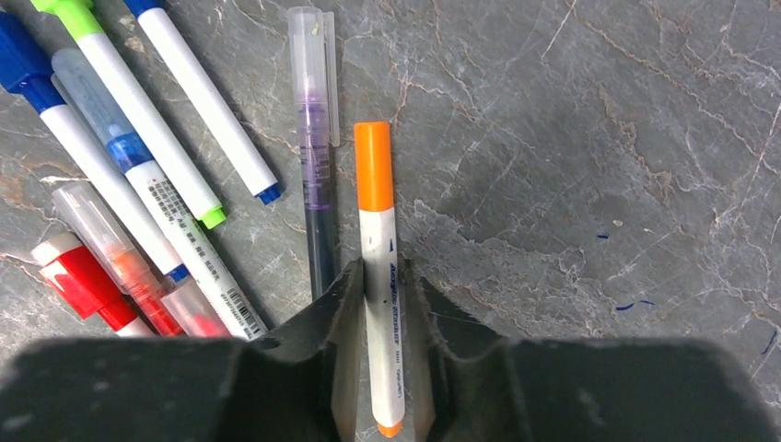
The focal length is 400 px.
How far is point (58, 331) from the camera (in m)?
0.159
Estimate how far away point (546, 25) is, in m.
0.135
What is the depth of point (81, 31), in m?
0.126
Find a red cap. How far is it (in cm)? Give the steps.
Location: (74, 275)
Edges: (47, 241), (121, 329)
Span in the image = sqrt((121 - 47)^2 + (329 - 241)^2) = 115 px
Real span ≈ 4.0 cm
Depth = focal length * real span / span in the image = 400 * 4.0 / 115 = 13.9 cm
